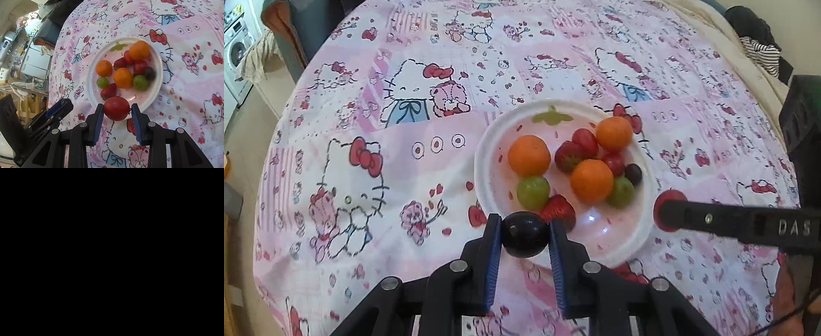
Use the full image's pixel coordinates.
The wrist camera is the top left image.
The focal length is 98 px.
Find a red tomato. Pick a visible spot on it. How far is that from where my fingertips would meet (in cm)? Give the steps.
Where the fingertips would meet: at (118, 108), depth ≈ 12.9 cm
Red tomato: at (116, 108), depth ≈ 11.0 cm
Ahead = object depth - fingertip depth = 11.0 - 12.9 = -1.9 cm
Right of the fingertips ≈ -0.2 cm
Down from the fingertips ≈ -0.6 cm
Total distance = √(ahead² + right² + down²) = √((-1.9)² + (-0.2)² + (-0.6)²) = 2.0 cm
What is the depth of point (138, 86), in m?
0.184
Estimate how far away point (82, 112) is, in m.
0.257
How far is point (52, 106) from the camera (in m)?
0.166
